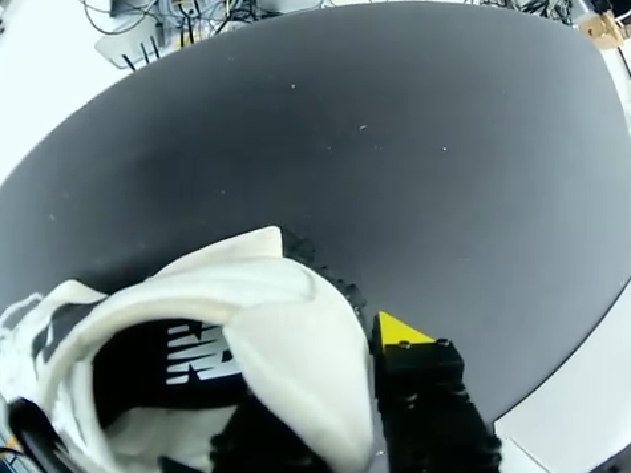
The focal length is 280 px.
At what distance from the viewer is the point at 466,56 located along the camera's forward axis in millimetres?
164

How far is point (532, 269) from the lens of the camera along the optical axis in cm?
18.6

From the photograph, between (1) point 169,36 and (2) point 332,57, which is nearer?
(2) point 332,57

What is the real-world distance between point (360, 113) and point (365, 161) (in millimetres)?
31

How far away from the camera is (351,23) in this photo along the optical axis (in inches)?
6.10

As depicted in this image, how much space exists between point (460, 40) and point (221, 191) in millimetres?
215

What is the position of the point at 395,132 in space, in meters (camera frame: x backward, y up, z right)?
(-0.165, 0.067, 0.050)

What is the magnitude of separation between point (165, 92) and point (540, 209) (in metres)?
0.30

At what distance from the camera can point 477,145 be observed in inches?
6.73

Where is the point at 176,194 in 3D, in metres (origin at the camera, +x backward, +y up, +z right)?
(-0.157, 0.024, -0.087)

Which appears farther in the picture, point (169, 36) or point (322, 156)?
point (169, 36)

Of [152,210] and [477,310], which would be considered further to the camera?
[477,310]

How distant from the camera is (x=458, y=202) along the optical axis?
6.83 inches

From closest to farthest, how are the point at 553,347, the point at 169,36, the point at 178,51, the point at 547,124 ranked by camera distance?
the point at 178,51
the point at 547,124
the point at 553,347
the point at 169,36

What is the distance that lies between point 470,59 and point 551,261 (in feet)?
0.64

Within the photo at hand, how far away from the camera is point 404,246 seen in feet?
0.57

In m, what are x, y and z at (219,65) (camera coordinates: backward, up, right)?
(-0.151, 0.109, -0.067)

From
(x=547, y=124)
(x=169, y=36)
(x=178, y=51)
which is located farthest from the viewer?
(x=169, y=36)

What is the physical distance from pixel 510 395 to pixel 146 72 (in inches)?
16.74

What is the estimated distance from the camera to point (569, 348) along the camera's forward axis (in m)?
0.20

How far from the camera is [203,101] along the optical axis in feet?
0.50

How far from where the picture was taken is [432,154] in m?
0.17
